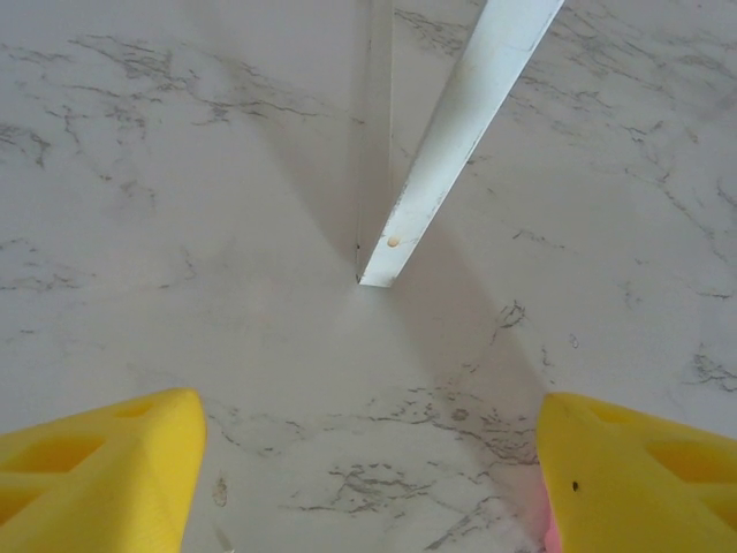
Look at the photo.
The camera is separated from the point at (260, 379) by fourteen centimetres.
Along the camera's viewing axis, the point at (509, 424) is sixteen centimetres out.
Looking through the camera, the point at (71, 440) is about seven centimetres away.
